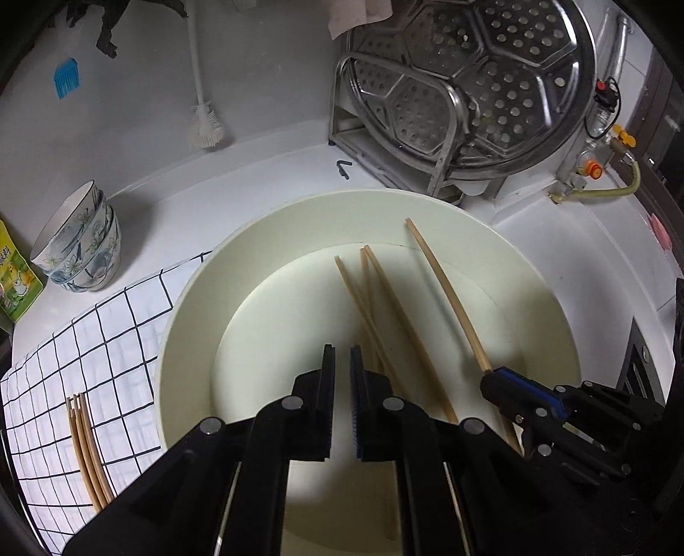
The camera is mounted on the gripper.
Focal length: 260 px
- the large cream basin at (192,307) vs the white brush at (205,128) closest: The large cream basin
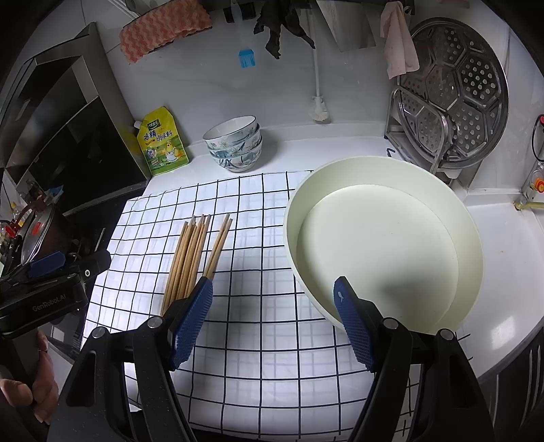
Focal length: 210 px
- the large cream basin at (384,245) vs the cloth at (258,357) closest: The cloth
